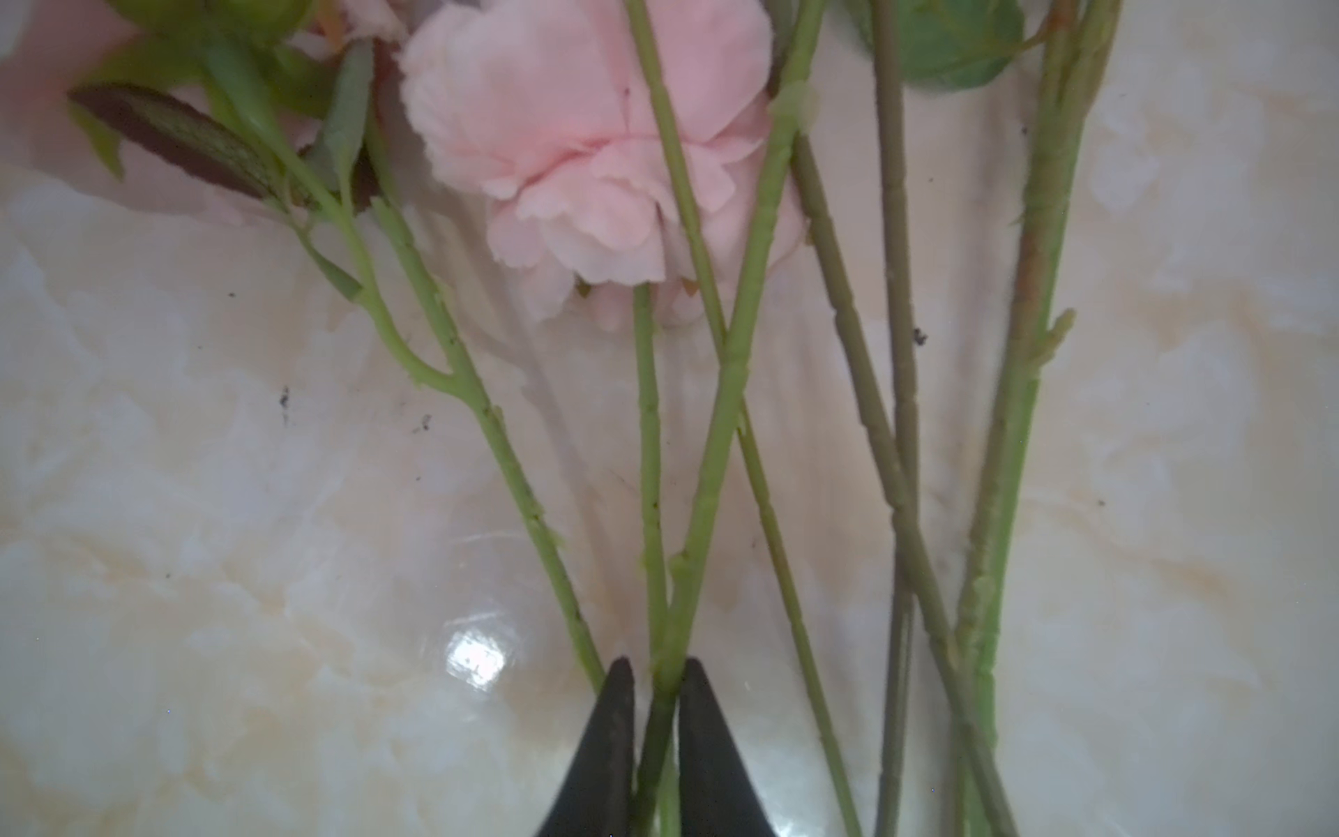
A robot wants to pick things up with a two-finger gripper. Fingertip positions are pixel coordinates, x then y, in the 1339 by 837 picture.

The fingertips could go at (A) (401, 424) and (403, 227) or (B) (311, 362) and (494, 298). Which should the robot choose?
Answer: B

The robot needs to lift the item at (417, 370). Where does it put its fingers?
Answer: [[347, 352], [460, 310]]

